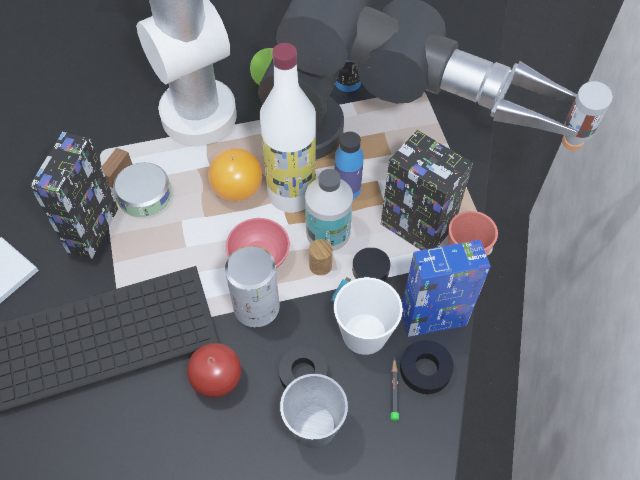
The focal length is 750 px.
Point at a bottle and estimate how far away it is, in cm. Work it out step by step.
Location: (329, 209)
Edges: (305, 210), (351, 210)
Size in the image = 351 − 305 = 46 px
Real size ≈ 6.5 cm
Depth = focal length × real size ÷ size in the image = 750 × 6.5 ÷ 46 = 106.0 cm
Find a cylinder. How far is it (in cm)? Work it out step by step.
Location: (371, 264)
Edges: (353, 261), (390, 265)
Size in the image = √((390 − 353)² + (265 − 261)²) = 37 px
Real size ≈ 5.4 cm
Depth = focal length × real size ÷ size in the image = 750 × 5.4 ÷ 37 = 109.5 cm
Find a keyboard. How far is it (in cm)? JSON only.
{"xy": [102, 338], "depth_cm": 102.5}
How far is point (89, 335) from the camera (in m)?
1.027
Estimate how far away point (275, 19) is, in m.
1.380
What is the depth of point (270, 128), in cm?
99.8
